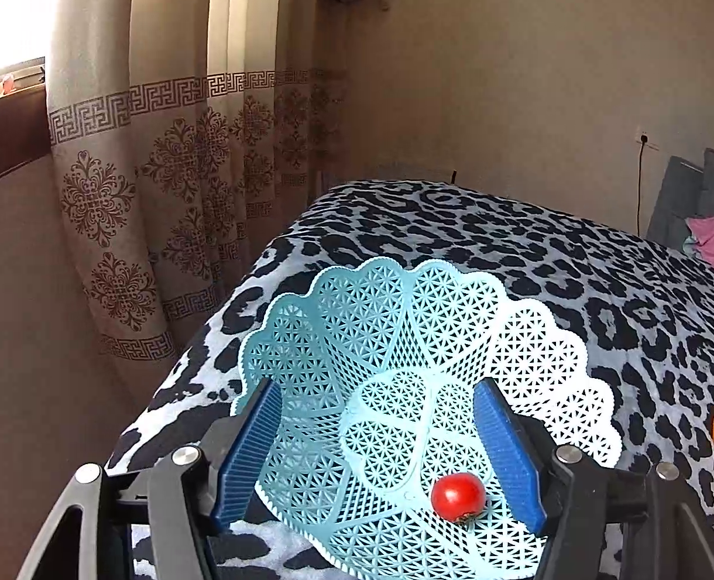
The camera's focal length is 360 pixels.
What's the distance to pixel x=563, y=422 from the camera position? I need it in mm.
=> ~193 millimeters
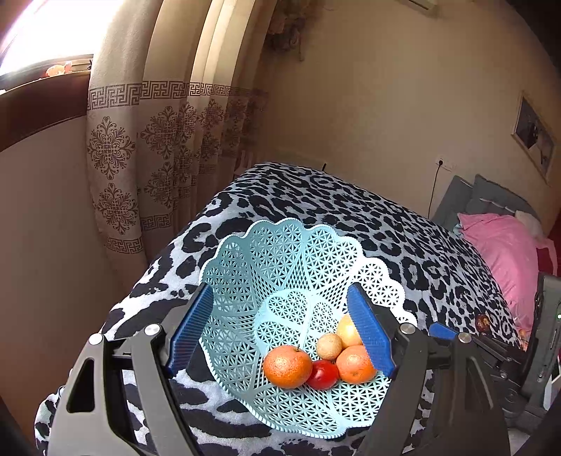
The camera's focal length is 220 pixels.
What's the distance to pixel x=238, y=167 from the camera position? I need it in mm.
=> ~1548 millimeters
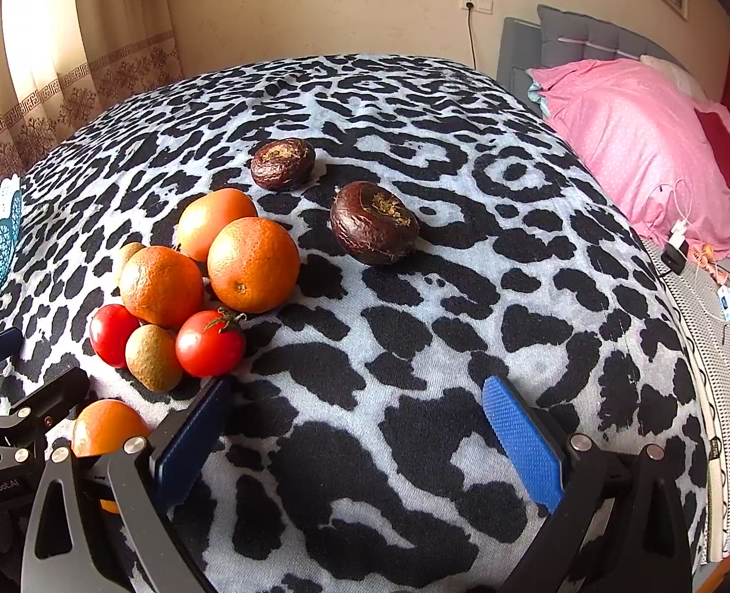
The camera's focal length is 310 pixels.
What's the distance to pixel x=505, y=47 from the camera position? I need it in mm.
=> ~1083 millimeters
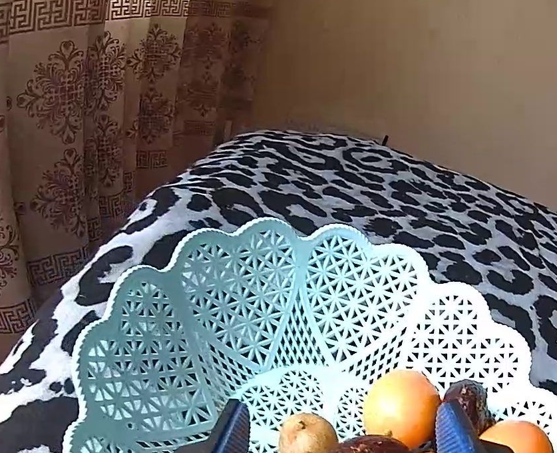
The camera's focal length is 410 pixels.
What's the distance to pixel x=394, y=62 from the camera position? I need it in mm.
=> ~1509 millimeters
